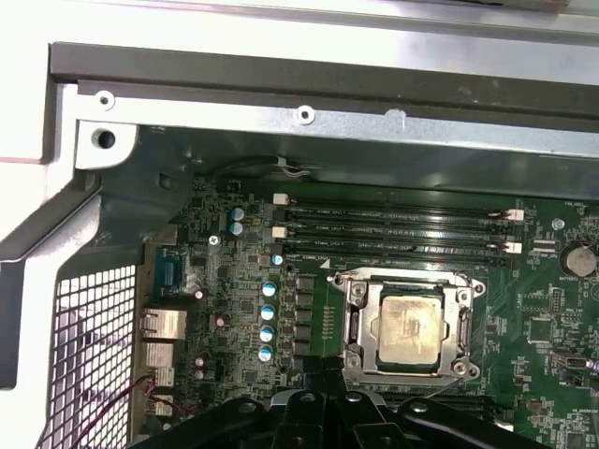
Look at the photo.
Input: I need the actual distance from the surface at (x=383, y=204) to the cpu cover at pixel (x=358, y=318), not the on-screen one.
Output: 7.5 centimeters
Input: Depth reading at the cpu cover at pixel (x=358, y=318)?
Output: 23.7 centimeters
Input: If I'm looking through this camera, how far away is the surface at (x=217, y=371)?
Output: 23.4 centimeters
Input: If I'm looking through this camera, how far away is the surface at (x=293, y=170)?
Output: 21.6 centimeters
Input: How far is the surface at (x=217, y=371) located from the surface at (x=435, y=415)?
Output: 16.3 centimeters
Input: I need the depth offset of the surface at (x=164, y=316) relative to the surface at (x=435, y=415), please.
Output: 10.8 centimeters
